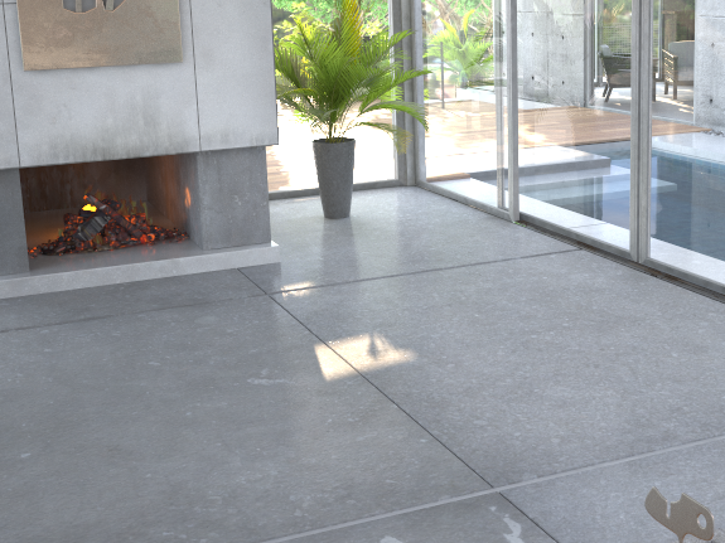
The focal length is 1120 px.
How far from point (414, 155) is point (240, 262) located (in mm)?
2992

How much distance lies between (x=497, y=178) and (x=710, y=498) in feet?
15.7

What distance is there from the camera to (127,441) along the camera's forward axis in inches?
180

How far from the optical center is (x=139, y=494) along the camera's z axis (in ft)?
13.4

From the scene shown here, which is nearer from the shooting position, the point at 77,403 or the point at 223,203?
the point at 77,403

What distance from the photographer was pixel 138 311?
6374 millimetres

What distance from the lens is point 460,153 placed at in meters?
8.91

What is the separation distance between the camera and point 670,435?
14.3 ft

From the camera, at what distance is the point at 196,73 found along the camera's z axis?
22.5 ft

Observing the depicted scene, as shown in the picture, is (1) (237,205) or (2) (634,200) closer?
(2) (634,200)

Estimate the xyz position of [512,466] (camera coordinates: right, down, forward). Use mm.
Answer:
(556, 722, 4155)

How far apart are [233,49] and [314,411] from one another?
295 cm

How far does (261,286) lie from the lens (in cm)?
676

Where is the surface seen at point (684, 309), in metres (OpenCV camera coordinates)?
(1.73, 0.20, 5.94)

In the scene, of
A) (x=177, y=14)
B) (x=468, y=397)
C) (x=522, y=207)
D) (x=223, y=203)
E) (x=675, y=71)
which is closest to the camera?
(x=468, y=397)

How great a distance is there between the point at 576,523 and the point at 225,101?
4.07m

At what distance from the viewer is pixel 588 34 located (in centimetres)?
708

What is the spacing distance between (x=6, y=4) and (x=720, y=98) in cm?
403

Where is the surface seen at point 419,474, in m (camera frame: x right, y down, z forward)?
(0.21, 0.74, 4.14)

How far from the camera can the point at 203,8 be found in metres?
6.78

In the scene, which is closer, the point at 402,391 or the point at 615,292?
the point at 402,391

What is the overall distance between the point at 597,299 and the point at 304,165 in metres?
3.92

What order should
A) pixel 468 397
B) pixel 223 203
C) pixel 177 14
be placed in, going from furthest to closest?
1. pixel 223 203
2. pixel 177 14
3. pixel 468 397
